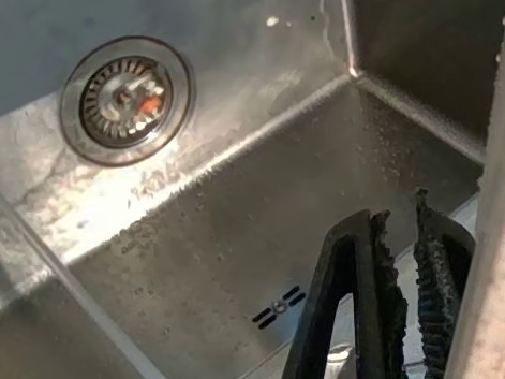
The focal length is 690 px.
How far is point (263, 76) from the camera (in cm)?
66.5
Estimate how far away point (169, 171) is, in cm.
65.1
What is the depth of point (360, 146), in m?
0.693
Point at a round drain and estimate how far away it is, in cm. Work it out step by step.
Pixel: (125, 93)
Opposite edges: (61, 101), (189, 101)
Size in pixels = 189 - 61 = 128 px
Physical size: about 11.3 cm
Distance from the camera = focal length * physical size / size in pixels = 690 * 11.3 / 128 = 60.9 cm
